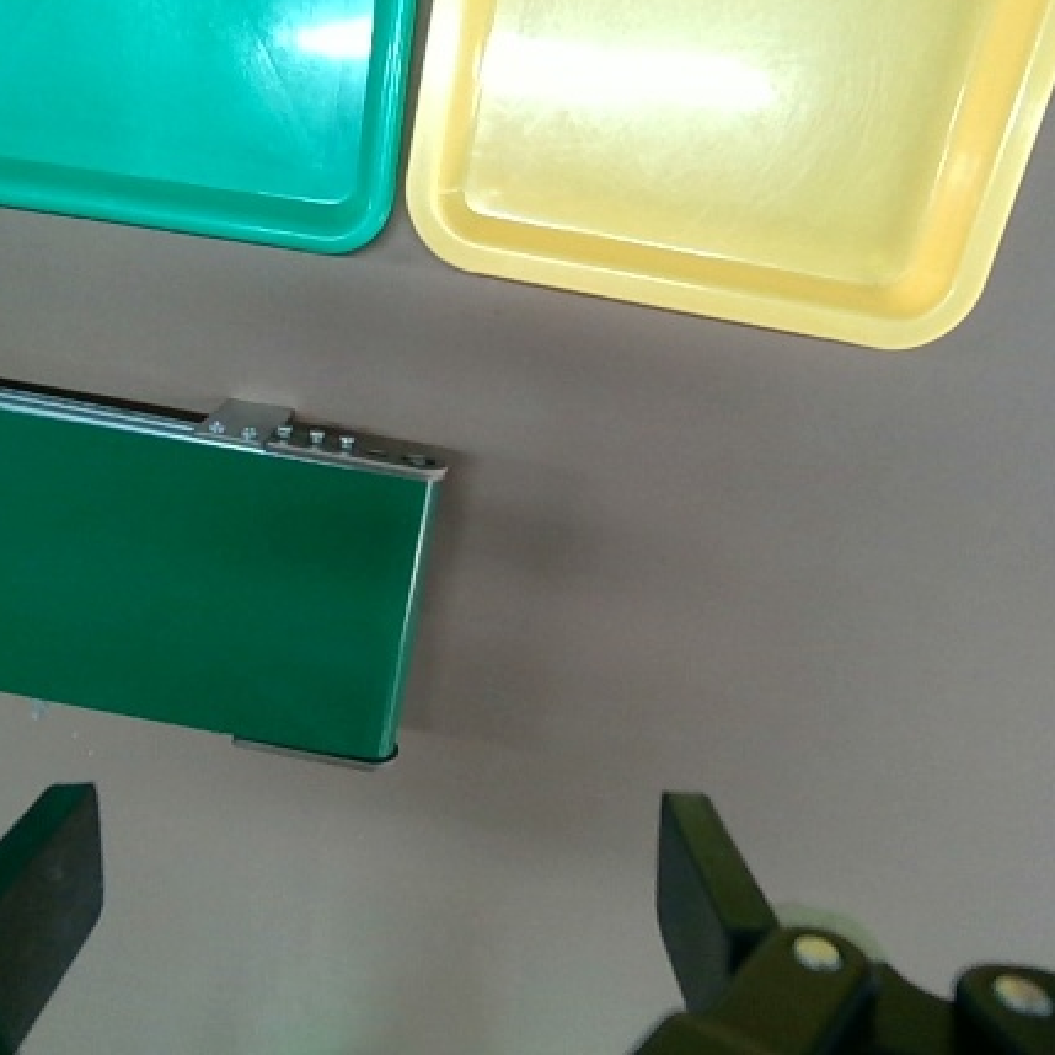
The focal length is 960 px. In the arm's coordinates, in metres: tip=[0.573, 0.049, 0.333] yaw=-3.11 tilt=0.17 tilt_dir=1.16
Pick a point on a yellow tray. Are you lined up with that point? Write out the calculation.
Yellow tray: at (766, 97)
Where the gripper would land: (472, 409)
Gap right in the image ≈ 0.135 m
Gap up in the image ≈ 0.147 m
Image right, in the arm's axes = (cos(yaw), sin(yaw)) = (cos(-3.11), sin(-3.11)) = (-1.000, -0.032)
Image up, in the arm's axes = (-sin(yaw), cos(yaw)) = (0.032, -1.000)
Move = gap right · image right + gap up · image up = 0.135 · (-1.000, -0.032) + 0.147 · (0.032, -1.000) = (-0.130, -0.151) m
Goal = tip + move = (0.573, 0.049) + (-0.130, -0.151) = (0.443, -0.102) m
Distance to move = √((-0.130)² + (-0.151)²) = 0.199 m
Lined up (within 0.02 m)? 0.199 ≥ 0.02, so no
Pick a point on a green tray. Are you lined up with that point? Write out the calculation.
Green tray: at (138, 50)
Where the gripper would land: (472, 409)
Gap right in the image ≈ -0.157 m
Gap up in the image ≈ 0.173 m
Image right, in the arm's axes = (cos(yaw), sin(yaw)) = (cos(-3.11), sin(-3.11)) = (-1.000, -0.032)
Image up, in the arm's axes = (-sin(yaw), cos(yaw)) = (0.032, -1.000)
Move = gap right · image right + gap up · image up = -0.157 · (-1.000, -0.032) + 0.173 · (0.032, -1.000) = (0.163, -0.168) m
Goal = tip + move = (0.573, 0.049) + (0.163, -0.168) = (0.736, -0.119) m
Distance to move = √(0.163² + (-0.168)²) = 0.234 m
Lined up (within 0.02 m)? 0.234 ≥ 0.02, so no
